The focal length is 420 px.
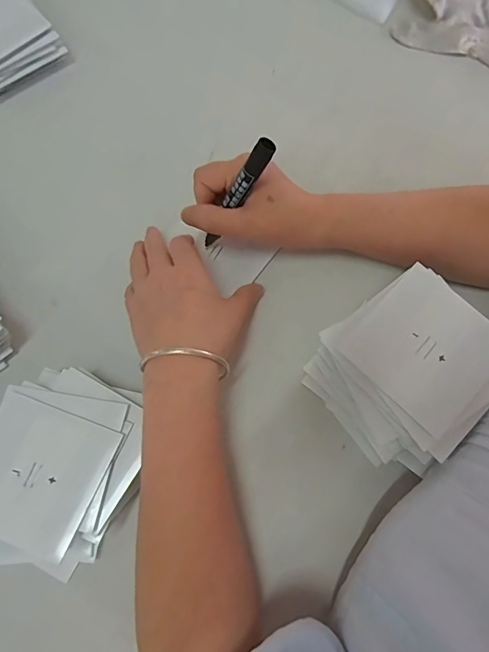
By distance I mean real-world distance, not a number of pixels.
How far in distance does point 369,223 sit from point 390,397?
0.151 metres

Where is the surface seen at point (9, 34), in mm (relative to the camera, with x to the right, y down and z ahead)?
(-225, -283, 445)

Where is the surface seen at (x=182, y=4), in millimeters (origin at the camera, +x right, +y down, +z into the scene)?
(-81, -443, 610)

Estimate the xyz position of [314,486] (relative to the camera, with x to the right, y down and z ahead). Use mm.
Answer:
(59, 132, 335)

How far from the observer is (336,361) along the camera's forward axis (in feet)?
0.960

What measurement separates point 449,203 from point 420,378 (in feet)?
0.509

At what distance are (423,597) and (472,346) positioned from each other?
0.159 metres

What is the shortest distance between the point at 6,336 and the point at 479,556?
373mm

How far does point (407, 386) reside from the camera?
274 mm

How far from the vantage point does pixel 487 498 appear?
229mm

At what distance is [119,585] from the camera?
1.074ft

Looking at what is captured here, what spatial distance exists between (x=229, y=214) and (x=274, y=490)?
0.734 feet

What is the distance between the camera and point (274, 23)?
565 millimetres

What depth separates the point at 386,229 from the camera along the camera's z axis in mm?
344

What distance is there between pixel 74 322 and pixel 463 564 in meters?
0.339

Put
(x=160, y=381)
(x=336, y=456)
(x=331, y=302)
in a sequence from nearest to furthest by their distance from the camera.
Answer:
(x=160, y=381) < (x=336, y=456) < (x=331, y=302)

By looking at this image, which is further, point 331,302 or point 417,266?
point 331,302

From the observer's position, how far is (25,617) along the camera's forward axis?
35.7 centimetres

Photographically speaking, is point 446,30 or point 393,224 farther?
point 446,30

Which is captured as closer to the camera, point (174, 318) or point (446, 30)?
point (174, 318)

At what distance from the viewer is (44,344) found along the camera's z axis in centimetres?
38.0

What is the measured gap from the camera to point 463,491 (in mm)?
242

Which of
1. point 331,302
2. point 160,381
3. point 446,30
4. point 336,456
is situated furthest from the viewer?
point 446,30
